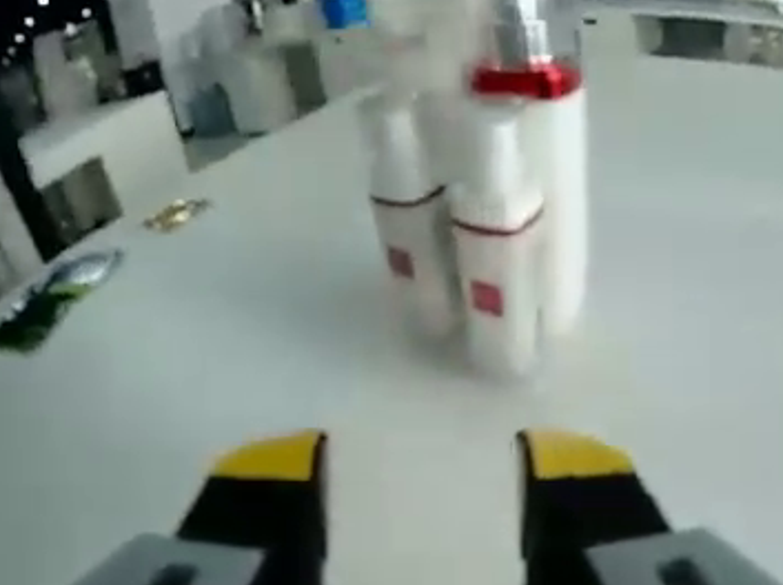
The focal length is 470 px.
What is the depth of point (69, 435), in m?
0.188
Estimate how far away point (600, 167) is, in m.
0.373
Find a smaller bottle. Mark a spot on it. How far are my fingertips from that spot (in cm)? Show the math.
Where the fingertips would meet: pixel (462, 418), depth ~ 12.8 cm
Smaller bottle: pixel (495, 200), depth ~ 15.1 cm
Forward = object depth - fingertip depth = 15.1 - 12.8 = 2.3 cm
Right of the fingertips ~ 1.2 cm
Down from the fingertips ~ -6.5 cm
Distance = sqrt(forward**2 + right**2 + down**2) = sqrt(2.3**2 + 1.2**2 + (-6.5)**2) = 7.0 cm
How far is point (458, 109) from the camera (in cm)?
17.0
